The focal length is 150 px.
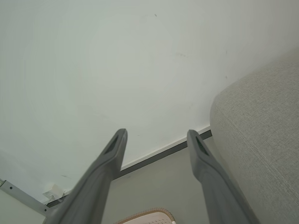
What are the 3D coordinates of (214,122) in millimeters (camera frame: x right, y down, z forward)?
(177, 28, 402)

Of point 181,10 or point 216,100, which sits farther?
point 181,10

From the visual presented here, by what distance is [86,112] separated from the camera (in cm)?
71.9

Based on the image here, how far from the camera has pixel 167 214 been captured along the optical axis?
1.347 feet

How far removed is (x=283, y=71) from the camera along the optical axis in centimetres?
30.7

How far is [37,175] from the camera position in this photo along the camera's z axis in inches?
35.82

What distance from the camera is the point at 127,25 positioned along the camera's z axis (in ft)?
1.860

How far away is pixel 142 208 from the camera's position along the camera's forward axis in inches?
25.44

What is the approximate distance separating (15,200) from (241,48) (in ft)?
4.200

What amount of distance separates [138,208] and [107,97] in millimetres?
518

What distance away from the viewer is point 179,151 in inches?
31.89

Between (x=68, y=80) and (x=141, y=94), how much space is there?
308 millimetres

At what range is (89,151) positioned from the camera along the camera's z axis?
0.821 meters

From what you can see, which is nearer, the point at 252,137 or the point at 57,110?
the point at 252,137

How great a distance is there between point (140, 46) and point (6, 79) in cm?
58.0

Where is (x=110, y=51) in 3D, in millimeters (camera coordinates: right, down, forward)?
(-148, -229, 606)
